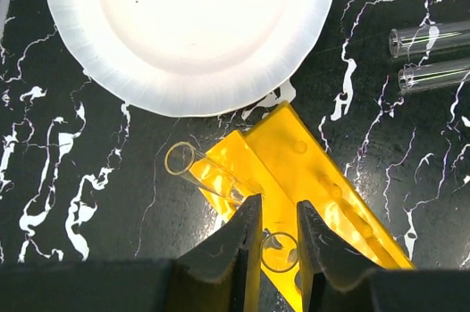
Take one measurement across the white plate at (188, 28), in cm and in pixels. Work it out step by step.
True span ≈ 18.7 cm
Edges: (58, 30), (320, 30)
Apparent span = 320 − 58 = 262 px
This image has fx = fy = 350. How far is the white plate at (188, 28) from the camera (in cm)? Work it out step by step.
Depth = focal length × true span / apparent span = 350 × 18.7 / 262 = 25.0 cm
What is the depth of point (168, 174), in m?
0.293
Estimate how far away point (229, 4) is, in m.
0.273
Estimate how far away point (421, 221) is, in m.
0.291
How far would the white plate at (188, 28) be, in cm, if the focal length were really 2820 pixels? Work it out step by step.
Depth = focal length × true span / apparent span = 2820 × 18.7 / 262 = 201.3 cm
